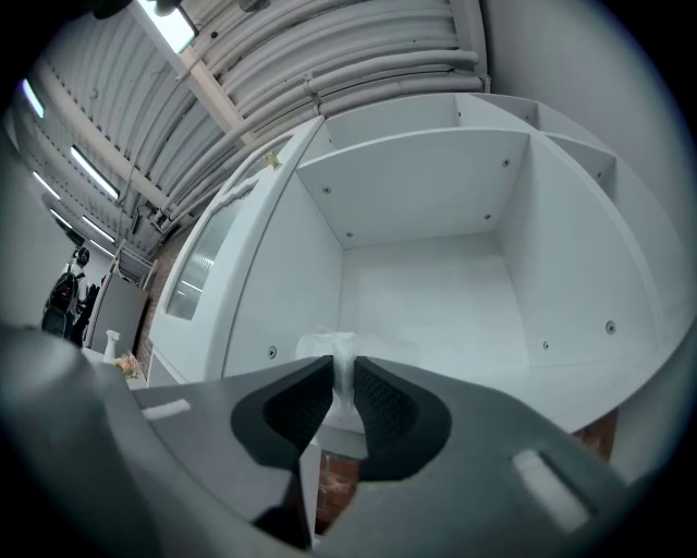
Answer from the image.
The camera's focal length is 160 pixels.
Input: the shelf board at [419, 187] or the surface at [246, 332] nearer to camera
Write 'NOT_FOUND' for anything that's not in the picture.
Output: The surface at [246, 332].
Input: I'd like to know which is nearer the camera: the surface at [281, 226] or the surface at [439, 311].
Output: The surface at [281, 226].
